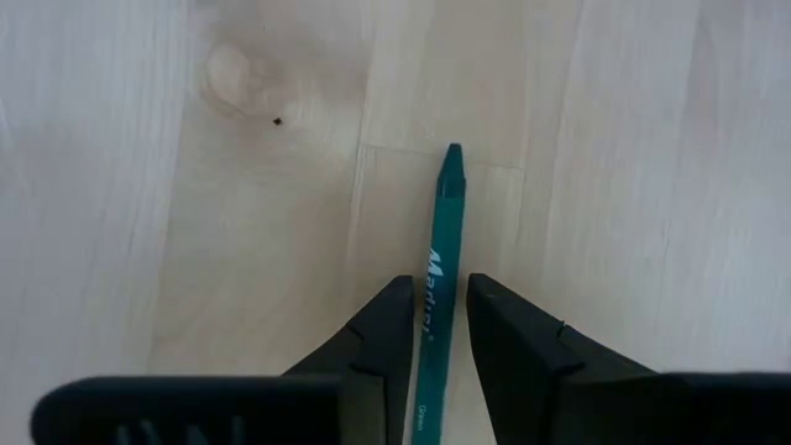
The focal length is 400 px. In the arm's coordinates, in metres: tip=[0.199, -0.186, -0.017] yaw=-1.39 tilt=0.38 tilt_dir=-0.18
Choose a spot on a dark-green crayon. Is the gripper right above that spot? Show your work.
Dark-green crayon: pixel (440, 235)
Spot straight below the gripper: (436, 297)
Error right in the image ≈ -0.001 m
Error up in the image ≈ 0.017 m
Image right, in the arm's axes = (cos(yaw), sin(yaw)) = (cos(-1.39), sin(-1.39)) = (0.180, -0.984)
Image up, in the arm's axes = (-sin(yaw), cos(yaw)) = (0.984, 0.180)
Move = error right × image right + error up × image up = -0.001 × (0.180, -0.984) + 0.017 × (0.984, 0.180) = (0.017, 0.004) m
Goal = tip + move = (0.199, -0.186) + (0.017, 0.004) = (0.216, -0.182) m
Length of the move = √(0.017² + 0.004²) = 0.017 m
Lined up (within 0.02 m)? 0.017 < 0.02, so yes
